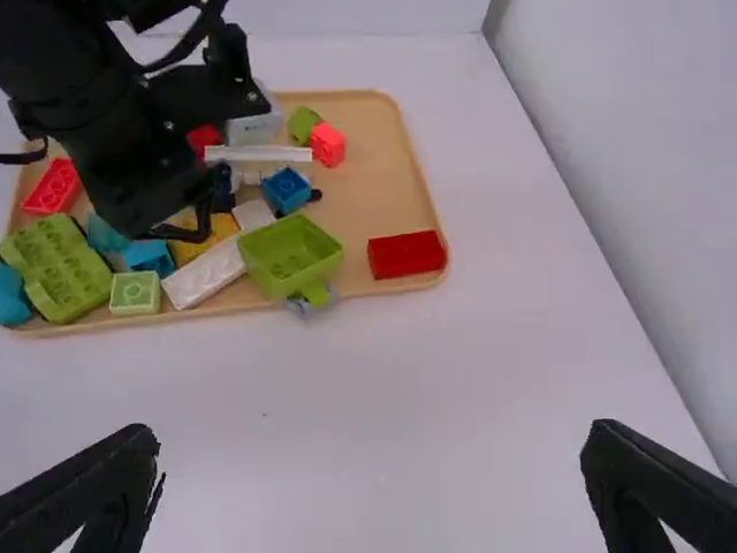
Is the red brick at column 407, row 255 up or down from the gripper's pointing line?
Down.
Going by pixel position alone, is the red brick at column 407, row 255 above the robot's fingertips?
Yes.
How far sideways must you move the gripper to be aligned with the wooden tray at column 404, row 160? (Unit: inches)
Right by 1.4 inches.
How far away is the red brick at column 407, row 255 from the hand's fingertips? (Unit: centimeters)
31.1 centimeters.
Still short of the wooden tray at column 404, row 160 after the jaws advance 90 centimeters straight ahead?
No.
